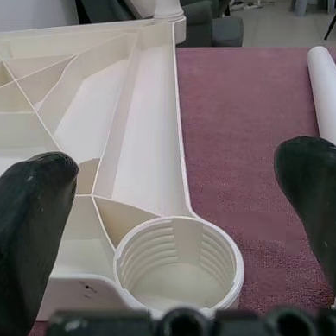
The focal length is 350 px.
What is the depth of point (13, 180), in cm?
7.4
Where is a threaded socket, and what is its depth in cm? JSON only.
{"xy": [175, 260], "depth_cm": 16.7}
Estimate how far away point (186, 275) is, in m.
0.163
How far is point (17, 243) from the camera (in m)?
0.063
